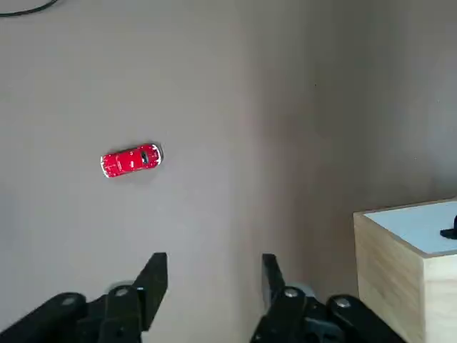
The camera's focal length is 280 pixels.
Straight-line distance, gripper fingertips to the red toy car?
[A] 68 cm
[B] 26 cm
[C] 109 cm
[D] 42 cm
D
